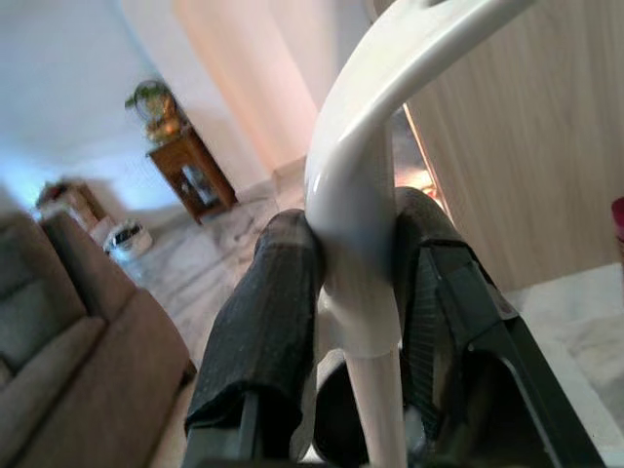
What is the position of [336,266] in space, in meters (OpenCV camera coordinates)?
(0.006, 0.009, 0.092)

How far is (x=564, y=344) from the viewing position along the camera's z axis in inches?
39.83

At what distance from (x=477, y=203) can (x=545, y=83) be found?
333mm

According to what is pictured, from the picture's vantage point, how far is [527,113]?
37.27 inches

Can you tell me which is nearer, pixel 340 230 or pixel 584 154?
pixel 340 230

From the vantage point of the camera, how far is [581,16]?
841 millimetres

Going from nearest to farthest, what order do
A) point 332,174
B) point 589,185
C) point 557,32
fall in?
1. point 332,174
2. point 557,32
3. point 589,185

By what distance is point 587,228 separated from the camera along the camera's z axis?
109.7 cm

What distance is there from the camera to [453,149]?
3.334 ft

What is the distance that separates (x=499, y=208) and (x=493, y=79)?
353 millimetres

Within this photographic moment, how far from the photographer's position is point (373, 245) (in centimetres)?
8.7

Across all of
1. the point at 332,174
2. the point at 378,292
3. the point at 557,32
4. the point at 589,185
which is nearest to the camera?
the point at 332,174

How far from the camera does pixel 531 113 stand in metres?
0.945

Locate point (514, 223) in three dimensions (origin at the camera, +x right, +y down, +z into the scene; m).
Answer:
(0.571, -0.014, 1.113)

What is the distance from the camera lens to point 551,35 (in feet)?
2.824

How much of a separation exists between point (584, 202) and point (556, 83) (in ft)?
1.136

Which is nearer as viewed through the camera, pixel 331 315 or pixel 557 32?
pixel 331 315

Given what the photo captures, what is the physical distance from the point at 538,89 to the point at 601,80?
13.0cm

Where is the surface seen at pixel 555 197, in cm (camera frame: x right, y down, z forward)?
(65.2, -8.4, 105.6)

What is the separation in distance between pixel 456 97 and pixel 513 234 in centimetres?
44.8

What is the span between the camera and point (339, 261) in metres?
0.091

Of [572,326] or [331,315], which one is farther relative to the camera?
[572,326]

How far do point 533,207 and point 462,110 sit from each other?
13.86 inches
